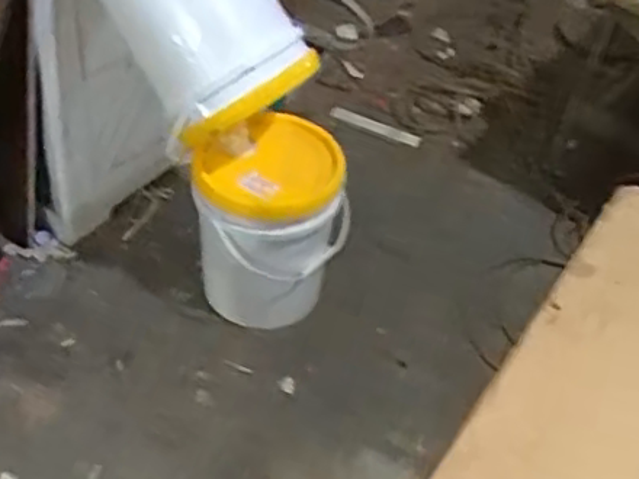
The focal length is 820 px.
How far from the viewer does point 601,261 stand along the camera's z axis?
79.4 centimetres

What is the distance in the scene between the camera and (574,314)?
75.3 centimetres

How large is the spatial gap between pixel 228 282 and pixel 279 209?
0.360 metres

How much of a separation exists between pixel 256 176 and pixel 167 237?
45.1cm

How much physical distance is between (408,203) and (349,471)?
75.8 cm

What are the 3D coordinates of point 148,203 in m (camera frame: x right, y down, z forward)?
(-0.411, -0.086, 1.972)

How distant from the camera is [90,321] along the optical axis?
173.8 cm

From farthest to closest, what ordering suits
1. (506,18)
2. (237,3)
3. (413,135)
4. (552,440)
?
(506,18), (413,135), (237,3), (552,440)

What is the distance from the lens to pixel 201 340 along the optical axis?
1.739m

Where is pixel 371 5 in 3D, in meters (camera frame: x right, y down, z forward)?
(0.164, -0.747, 2.621)

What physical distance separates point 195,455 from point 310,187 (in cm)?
55.2

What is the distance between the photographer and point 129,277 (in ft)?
6.027

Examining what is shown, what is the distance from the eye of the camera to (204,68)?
1548 millimetres

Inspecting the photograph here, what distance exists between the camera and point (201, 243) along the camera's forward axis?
1862 millimetres

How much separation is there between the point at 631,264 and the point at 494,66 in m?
1.708

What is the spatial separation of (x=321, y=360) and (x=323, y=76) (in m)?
0.972

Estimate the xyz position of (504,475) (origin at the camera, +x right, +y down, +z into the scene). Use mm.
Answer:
(143, 182, 638)

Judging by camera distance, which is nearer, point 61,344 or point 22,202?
point 61,344

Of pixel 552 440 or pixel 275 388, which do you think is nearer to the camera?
pixel 552 440

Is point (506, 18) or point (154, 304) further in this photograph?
point (506, 18)

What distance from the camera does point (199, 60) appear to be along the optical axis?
1.543 meters

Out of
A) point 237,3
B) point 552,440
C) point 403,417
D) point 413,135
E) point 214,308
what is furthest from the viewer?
point 413,135

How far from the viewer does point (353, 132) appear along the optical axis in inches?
87.68
